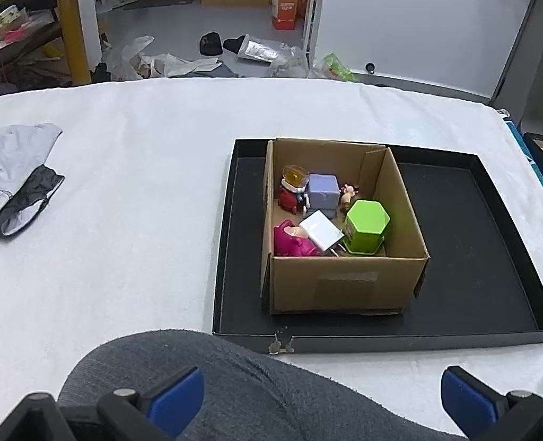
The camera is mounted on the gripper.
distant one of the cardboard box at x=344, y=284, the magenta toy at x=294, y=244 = the magenta toy
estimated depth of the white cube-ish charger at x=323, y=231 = 48 cm
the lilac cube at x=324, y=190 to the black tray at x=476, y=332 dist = 26 cm
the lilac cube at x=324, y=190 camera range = 50 cm
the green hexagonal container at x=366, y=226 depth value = 45 cm
